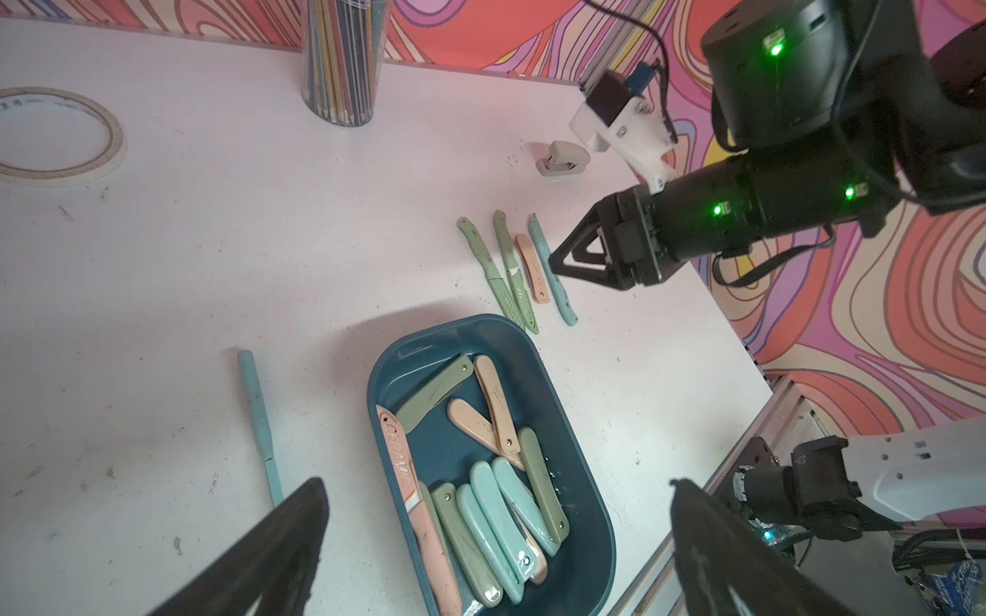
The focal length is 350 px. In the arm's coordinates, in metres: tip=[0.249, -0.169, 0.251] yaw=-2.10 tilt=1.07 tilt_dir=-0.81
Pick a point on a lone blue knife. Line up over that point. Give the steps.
Lone blue knife: at (258, 416)
Where the gripper would land: (364, 513)
Offset right in the image ≈ -0.090 m
Offset up in the image ≈ 0.059 m
Image right, in the arm's axes = (cos(yaw), sin(yaw)) = (cos(-2.10), sin(-2.10)) = (-0.505, -0.863)
Image up, in the arm's axes = (-sin(yaw), cos(yaw)) = (0.863, -0.505)
Move = offset right * image right + offset up * image up = -0.090 * (-0.505, -0.863) + 0.059 * (0.863, -0.505) = (0.096, 0.048) m
New position = tip + move = (0.249, -0.169) + (0.096, 0.048) = (0.345, -0.121) m
Length of the move = sqrt(0.096^2 + 0.048^2) = 0.107 m
Lined up before the move (within 0.02 m)? 0.107 >= 0.02, so no
